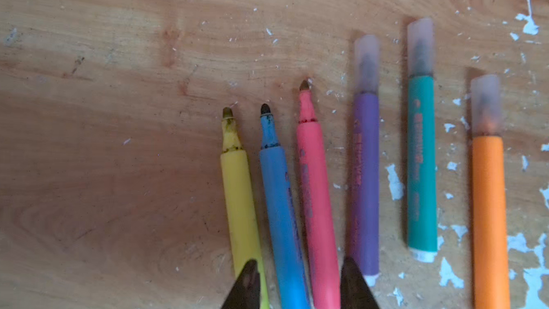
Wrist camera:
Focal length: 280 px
Query: If the wrist camera were rolled a full turn about its viewing axis before the shot, which side of the pink pen at <324, 265> would the translucent tube cap at <485, 86> appear on, left or right?
Result: Right
Query: With left and right reversed by mistake, which of the pink pen at <324, 265> or the translucent tube cap at <485, 86> would be picked as 'the one on the right'?
Result: The pink pen
Query: Would the test x < width / 2 evaluate to true for the teal-green marker pen at <422, 209>?
Result: No
Query: Which vertical edge of the picture, right or left, is nearest to the purple marker pen at <365, 47>?
Result: Right
Query: If air were blown at the teal-green marker pen at <422, 209> from the outside inward toward the photo's middle, which way would the teal-green marker pen at <422, 209> be pushed, left or right?
Result: Left
Query: If rows were numbered upward starting from the bottom edge, which of the pink pen at <324, 265> or the teal-green marker pen at <422, 209> would be in a lower-numbered row?
Result: The pink pen
